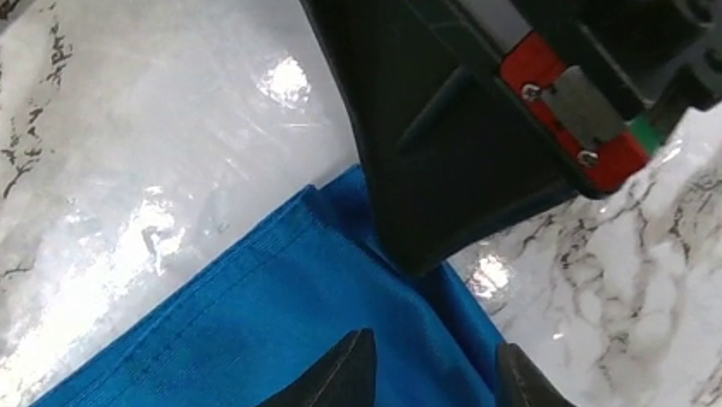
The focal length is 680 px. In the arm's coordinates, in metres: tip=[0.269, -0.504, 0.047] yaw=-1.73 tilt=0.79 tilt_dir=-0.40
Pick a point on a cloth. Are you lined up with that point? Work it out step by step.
Cloth: pixel (305, 280)
Spot straight below the gripper: (413, 342)
Error right in the image ≈ -0.026 m
Error up in the image ≈ 0.016 m
Image right, in the arm's axes = (cos(yaw), sin(yaw)) = (cos(-1.73), sin(-1.73)) = (-0.159, -0.987)
Image up, in the arm's axes = (-sin(yaw), cos(yaw)) = (0.987, -0.159)
Move = error right · image right + error up · image up = -0.026 · (-0.159, -0.987) + 0.016 · (0.987, -0.159) = (0.020, 0.023) m
Target = tip + move = (0.269, -0.504) + (0.020, 0.023) = (0.289, -0.481) m
Distance to move = √(0.020² + 0.023²) = 0.030 m
Lined up (within 0.02 m)? 0.030 ≥ 0.02, so no
